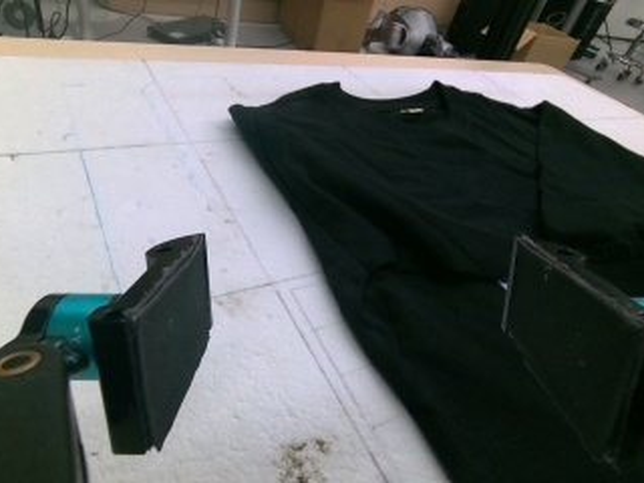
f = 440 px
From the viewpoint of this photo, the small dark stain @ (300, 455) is 15.0 centimetres away.
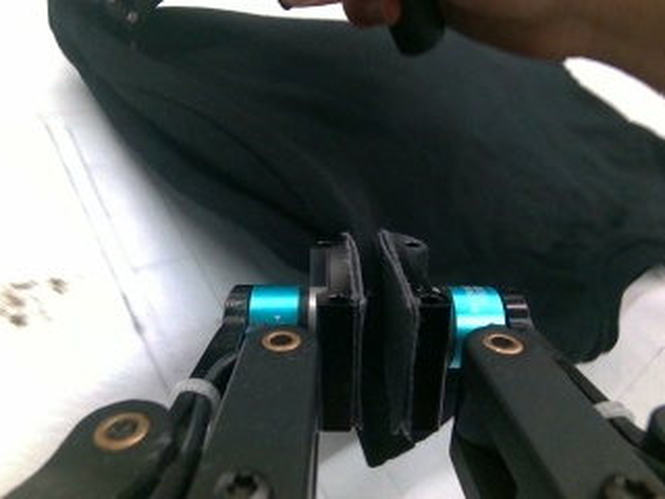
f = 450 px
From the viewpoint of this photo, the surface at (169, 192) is 16.6 centimetres away.
